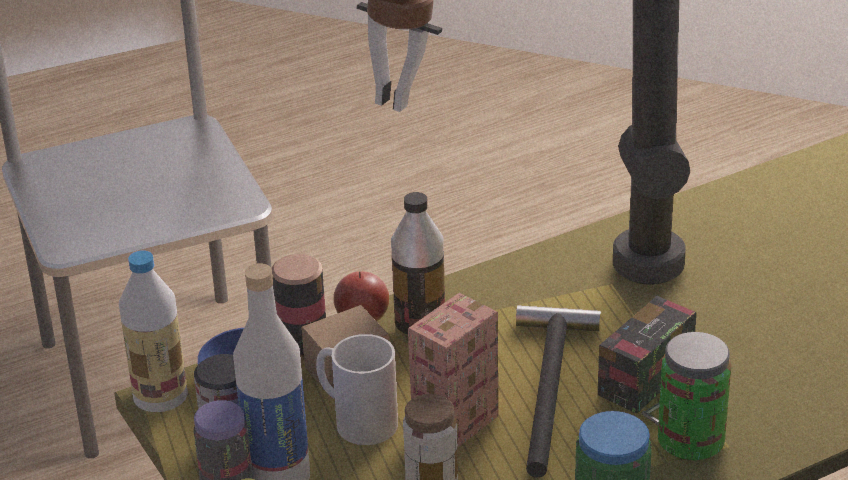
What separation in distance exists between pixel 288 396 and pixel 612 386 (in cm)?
43.2

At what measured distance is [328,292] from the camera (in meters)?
3.905

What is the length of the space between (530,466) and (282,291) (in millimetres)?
401

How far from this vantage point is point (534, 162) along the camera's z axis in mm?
4318

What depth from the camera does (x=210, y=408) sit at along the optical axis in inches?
81.10

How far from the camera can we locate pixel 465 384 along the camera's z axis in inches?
84.47

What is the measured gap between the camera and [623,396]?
2230 millimetres

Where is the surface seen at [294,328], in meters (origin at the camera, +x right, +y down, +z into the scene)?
(-0.167, 0.114, 2.316)

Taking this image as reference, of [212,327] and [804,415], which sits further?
[212,327]

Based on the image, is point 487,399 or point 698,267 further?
point 698,267

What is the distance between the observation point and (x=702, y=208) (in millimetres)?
2603

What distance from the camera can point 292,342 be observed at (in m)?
2.039

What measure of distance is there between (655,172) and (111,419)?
159.3cm

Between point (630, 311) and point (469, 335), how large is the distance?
36.8 centimetres

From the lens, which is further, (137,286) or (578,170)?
(578,170)

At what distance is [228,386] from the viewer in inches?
83.00

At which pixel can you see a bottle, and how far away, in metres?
(416, 265), 2.283 metres

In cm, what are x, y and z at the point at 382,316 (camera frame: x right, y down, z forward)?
(-5.5, 10.2, 238.7)
